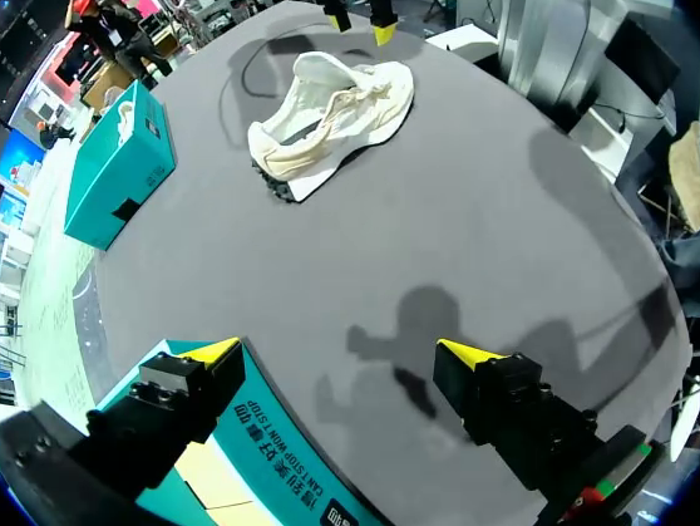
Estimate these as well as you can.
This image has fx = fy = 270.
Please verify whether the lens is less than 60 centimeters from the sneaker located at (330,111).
yes

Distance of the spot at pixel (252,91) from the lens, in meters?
0.466 meters

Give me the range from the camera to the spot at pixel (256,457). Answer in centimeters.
19.0 centimeters

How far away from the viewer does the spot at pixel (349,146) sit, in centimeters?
34.3 centimeters

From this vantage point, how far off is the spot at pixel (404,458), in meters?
0.257 meters

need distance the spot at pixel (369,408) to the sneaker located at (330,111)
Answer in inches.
14.0 inches

